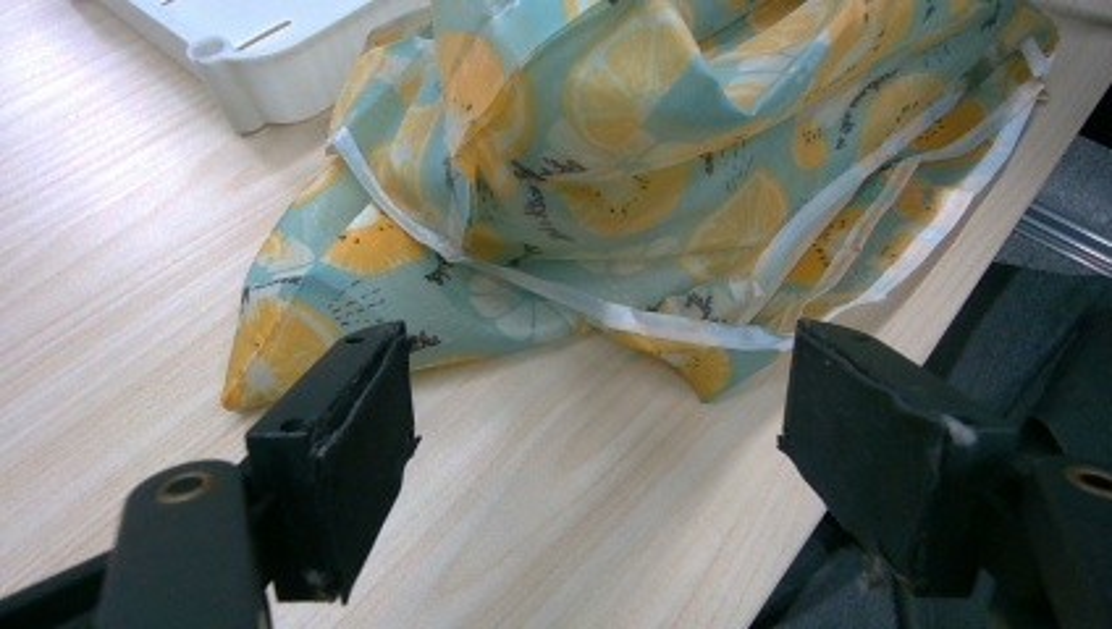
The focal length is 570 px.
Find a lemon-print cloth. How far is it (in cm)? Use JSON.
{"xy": [701, 218], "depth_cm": 17.0}
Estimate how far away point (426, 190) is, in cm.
17.4
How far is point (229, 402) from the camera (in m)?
0.173
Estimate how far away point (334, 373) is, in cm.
8.1
